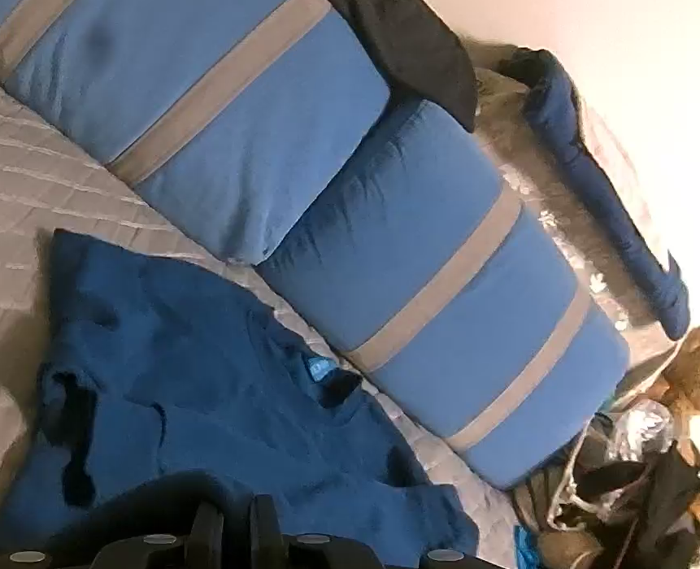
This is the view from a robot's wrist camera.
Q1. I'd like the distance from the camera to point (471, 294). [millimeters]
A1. Point (471, 294) sits about 793 mm away.

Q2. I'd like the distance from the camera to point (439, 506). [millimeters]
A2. Point (439, 506) sits about 632 mm away.

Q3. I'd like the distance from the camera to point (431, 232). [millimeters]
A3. Point (431, 232) sits about 754 mm away.

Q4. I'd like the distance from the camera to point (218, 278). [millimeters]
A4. Point (218, 278) sits about 610 mm away.

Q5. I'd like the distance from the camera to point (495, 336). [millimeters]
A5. Point (495, 336) sits about 824 mm away.

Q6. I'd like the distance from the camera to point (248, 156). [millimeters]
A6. Point (248, 156) sits about 645 mm away.

